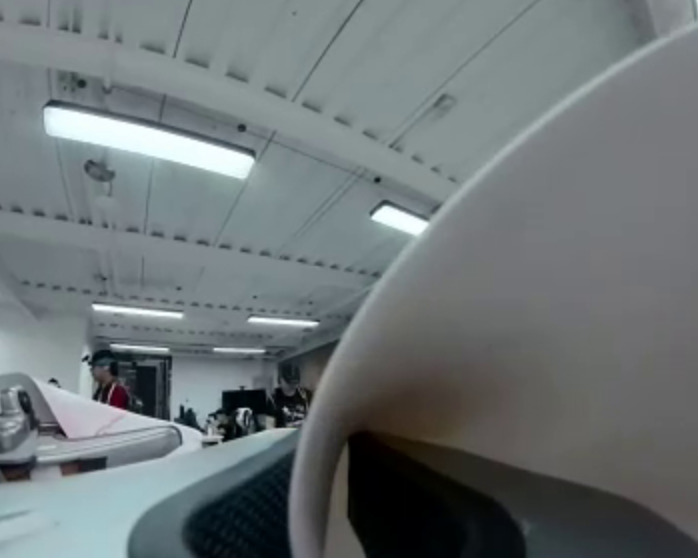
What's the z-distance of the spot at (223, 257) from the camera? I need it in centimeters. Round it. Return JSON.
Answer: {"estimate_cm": 318}
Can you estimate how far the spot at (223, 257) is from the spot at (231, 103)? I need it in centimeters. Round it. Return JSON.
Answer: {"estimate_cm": 203}
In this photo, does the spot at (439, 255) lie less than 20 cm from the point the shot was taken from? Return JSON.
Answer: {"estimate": true}
